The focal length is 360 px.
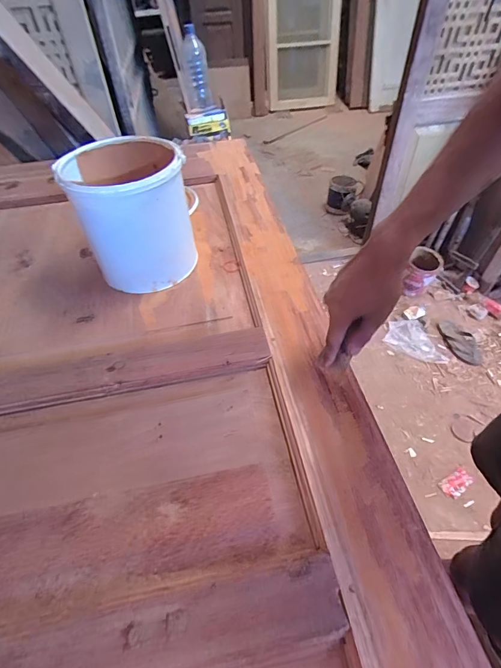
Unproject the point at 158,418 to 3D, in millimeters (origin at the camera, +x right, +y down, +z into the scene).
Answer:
(-119, 108, 459)

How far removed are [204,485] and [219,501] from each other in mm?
25

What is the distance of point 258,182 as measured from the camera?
0.85 m

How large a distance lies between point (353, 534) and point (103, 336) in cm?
43.8

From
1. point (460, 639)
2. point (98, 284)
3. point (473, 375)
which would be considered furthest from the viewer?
point (473, 375)

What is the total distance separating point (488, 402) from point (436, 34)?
4.750ft

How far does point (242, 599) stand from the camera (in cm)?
32.5

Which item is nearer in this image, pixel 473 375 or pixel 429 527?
pixel 429 527

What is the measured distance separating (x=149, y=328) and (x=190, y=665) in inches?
15.87

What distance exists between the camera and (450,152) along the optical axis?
0.34 meters

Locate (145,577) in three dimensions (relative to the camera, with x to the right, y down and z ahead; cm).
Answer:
(-10.4, 23.9, 35.0)

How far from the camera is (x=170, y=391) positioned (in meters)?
0.49

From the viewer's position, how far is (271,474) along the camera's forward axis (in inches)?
16.00

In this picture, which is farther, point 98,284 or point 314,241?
point 314,241

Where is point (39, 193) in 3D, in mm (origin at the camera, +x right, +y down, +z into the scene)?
(-514, -344, 870)

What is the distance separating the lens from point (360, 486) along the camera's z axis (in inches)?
15.16

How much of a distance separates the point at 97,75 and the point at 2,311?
1.15m

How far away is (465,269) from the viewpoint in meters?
1.83

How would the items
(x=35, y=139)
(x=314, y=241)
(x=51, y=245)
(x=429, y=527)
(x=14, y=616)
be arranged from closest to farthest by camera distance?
(x=14, y=616), (x=51, y=245), (x=429, y=527), (x=35, y=139), (x=314, y=241)

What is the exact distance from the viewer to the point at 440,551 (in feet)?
3.61

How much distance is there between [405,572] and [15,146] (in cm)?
161.9

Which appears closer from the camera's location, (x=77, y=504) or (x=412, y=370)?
(x=77, y=504)

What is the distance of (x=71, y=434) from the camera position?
449 mm
